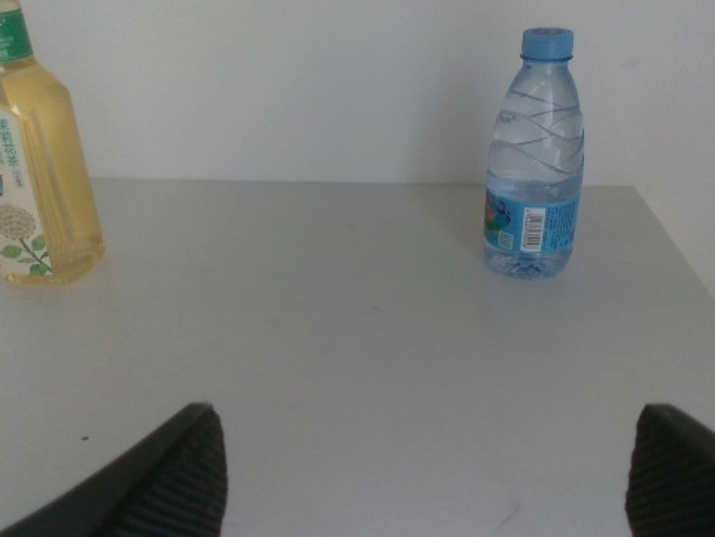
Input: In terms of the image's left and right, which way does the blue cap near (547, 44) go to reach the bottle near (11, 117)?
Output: left
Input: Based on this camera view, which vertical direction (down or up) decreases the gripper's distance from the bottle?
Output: up
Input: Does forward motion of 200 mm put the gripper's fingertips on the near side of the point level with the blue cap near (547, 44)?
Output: yes
